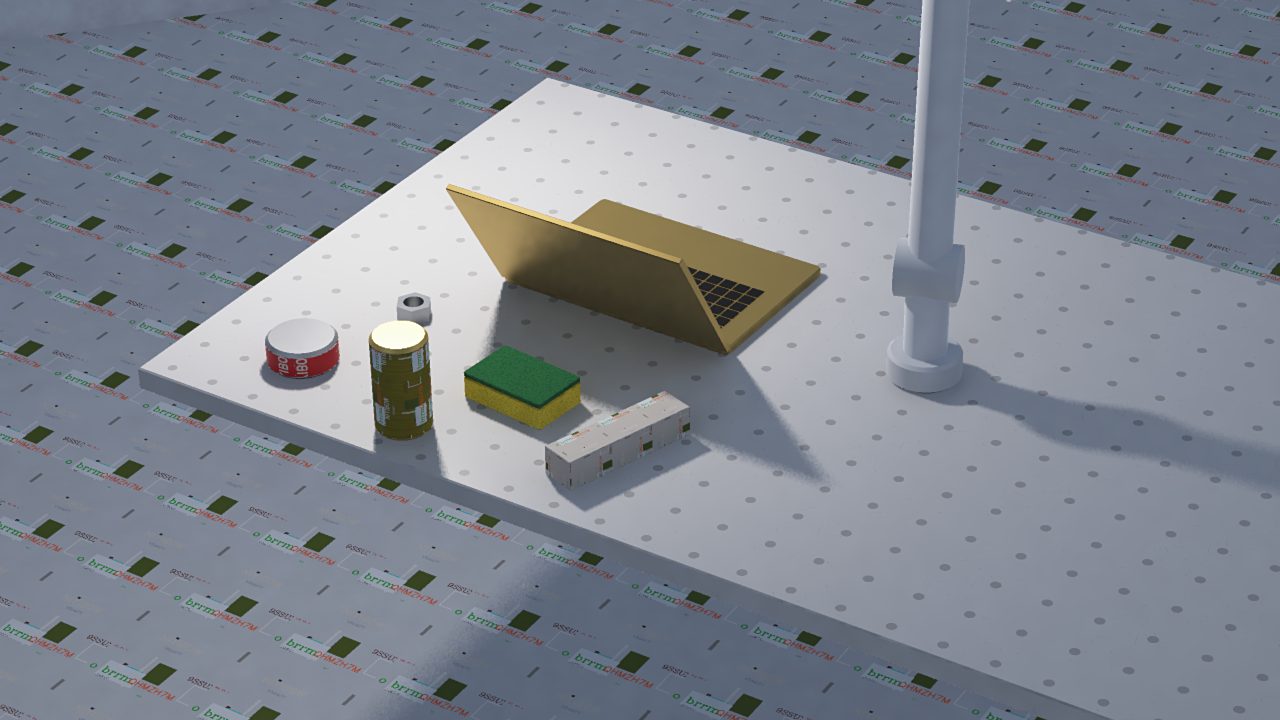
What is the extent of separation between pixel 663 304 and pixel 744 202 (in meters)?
0.384

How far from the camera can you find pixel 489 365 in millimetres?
3483

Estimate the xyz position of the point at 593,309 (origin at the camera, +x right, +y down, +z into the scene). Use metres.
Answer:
(-0.055, -0.060, 3.644)

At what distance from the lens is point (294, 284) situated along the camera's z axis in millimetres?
3708

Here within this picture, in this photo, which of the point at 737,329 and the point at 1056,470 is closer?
the point at 1056,470

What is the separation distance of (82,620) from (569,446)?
147.6 centimetres

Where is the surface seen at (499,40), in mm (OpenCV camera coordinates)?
(-284, -646, 6181)

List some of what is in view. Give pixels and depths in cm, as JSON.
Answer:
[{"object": "sponge", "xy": [522, 387], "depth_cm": 344.4}, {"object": "nut", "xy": [414, 308], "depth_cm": 361.8}]

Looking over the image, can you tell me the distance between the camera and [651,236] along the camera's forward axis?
377.1 centimetres

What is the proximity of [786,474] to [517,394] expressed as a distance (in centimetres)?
32.0

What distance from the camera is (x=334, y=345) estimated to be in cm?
353.2

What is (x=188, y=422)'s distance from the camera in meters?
5.018

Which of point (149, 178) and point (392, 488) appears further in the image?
point (149, 178)

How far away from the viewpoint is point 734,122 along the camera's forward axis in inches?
231.21

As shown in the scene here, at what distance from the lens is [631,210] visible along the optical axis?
3.826m

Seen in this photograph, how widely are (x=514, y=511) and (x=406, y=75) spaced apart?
285.2 centimetres

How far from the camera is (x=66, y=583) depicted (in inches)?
183.01

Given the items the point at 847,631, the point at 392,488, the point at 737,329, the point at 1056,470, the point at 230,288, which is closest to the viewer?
the point at 847,631
